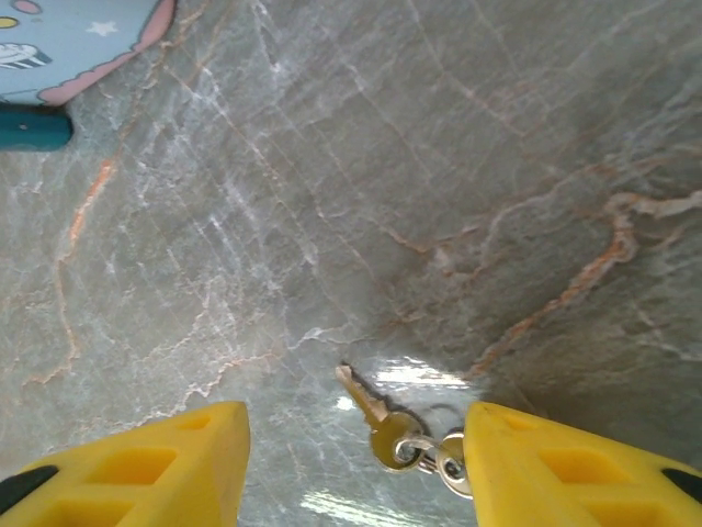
Q1. depth from camera for the surface at x=110, y=387
Reply in plain English.
A1. The surface at x=110, y=387 sits 19.2 centimetres from the camera.

Q2. depth from camera for the padlock at x=33, y=126
Reply in plain English.
A2. The padlock at x=33, y=126 sits 14.6 centimetres from the camera.

Q3. depth from camera for the key at x=368, y=404
Reply in plain English.
A3. The key at x=368, y=404 sits 11.2 centimetres from the camera.

Q4. depth from camera for the surface at x=565, y=267
Reply in plain English.
A4. The surface at x=565, y=267 sits 7.9 centimetres from the camera.

Q5. depth from camera for the surface at x=151, y=306
Reply in plain English.
A5. The surface at x=151, y=306 sits 15.7 centimetres from the camera.

Q6. depth from camera for the surface at x=343, y=311
Reply in plain English.
A6. The surface at x=343, y=311 sits 10.9 centimetres from the camera.

Q7. Distance between the surface at x=236, y=488 and the key at x=368, y=404 please
Reply in plain English.
A7. The vector from the surface at x=236, y=488 to the key at x=368, y=404 has a length of 3.9 centimetres.

Q8. Looking at this photo, what's the depth of the surface at x=236, y=488? Reply in plain English.
A8. The distance from the camera to the surface at x=236, y=488 is 8.6 centimetres.

